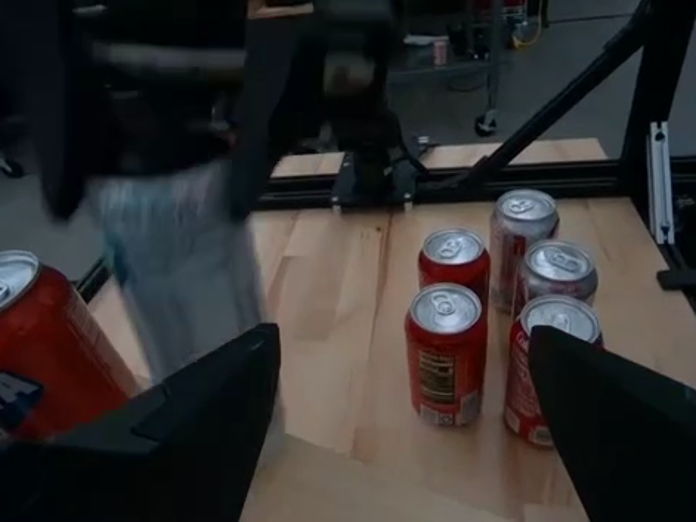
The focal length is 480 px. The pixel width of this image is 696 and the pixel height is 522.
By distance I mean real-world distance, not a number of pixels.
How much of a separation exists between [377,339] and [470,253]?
15.5 centimetres

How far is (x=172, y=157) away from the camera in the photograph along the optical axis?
0.170 m

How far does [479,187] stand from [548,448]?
1.301 feet

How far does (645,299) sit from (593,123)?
7.211 feet

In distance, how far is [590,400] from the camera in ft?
0.266

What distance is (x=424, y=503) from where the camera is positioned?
0.771 feet

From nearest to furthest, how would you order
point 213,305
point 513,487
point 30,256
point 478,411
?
point 213,305, point 30,256, point 513,487, point 478,411

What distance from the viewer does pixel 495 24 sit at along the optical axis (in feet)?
8.185

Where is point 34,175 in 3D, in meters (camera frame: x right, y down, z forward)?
(-1.992, -0.546, 3.104)

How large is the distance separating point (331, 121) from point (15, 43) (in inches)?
4.96

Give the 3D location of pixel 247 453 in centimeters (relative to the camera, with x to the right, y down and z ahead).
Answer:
(-1.8, 3.5, 8.7)

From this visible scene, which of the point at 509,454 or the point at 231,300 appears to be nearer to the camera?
the point at 231,300

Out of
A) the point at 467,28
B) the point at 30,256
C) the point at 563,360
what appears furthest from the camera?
the point at 467,28

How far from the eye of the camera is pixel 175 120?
179 millimetres

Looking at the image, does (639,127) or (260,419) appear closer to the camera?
(260,419)

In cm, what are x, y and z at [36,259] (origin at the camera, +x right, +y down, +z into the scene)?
(-14.9, -0.1, 23.3)

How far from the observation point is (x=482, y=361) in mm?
380

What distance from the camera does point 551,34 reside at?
378.4 cm

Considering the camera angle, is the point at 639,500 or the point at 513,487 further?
the point at 513,487

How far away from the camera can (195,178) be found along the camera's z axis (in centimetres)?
16.7

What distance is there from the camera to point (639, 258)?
547 mm

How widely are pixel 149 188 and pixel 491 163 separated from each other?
1.899 feet

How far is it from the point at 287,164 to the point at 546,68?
301.8 cm
